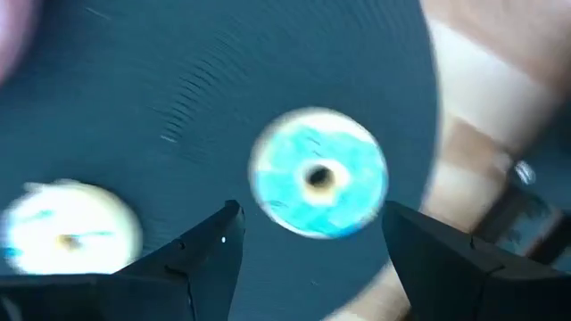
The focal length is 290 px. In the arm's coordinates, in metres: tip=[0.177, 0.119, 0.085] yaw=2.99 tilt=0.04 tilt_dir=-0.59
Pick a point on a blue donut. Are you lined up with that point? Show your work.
Blue donut: pixel (318, 174)
Where the gripper would land: (306, 154)
Offset right in the picture ≈ 0.008 m
Offset up in the picture ≈ -0.015 m
Picture right, in the arm's axes = (cos(yaw), sin(yaw)) = (cos(2.99), sin(2.99)) = (-0.989, 0.151)
Picture up, in the arm's axes = (-sin(yaw), cos(yaw)) = (-0.151, -0.989)
Move = offset right · picture right + offset up · picture up = 0.008 · (-0.989, 0.151) + (-0.015) · (-0.151, -0.989) = (-0.006, 0.016) m
New position = tip + move = (0.177, 0.119) + (-0.006, 0.016) = (0.171, 0.135) m
Length of the move = √((-0.006)² + 0.016²) = 0.017 m
Lined up (within 0.02 m)? 0.017 < 0.02, so yes
